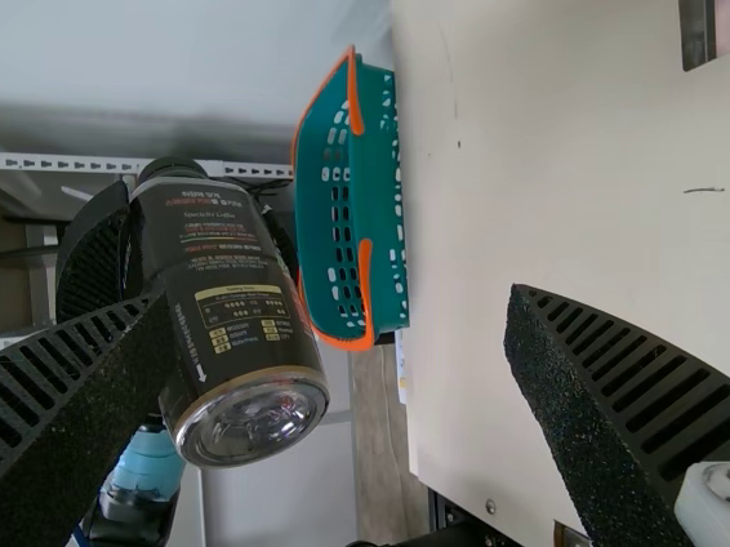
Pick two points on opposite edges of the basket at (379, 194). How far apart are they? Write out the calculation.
Real span ≈ 38.1 cm
Opposite edges: (339, 60), (357, 349)
Span in the image = √((357 − 339)² + (349 − 60)²) = 290 px
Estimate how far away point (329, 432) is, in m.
2.982
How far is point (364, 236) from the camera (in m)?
0.588
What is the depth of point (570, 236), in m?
0.379
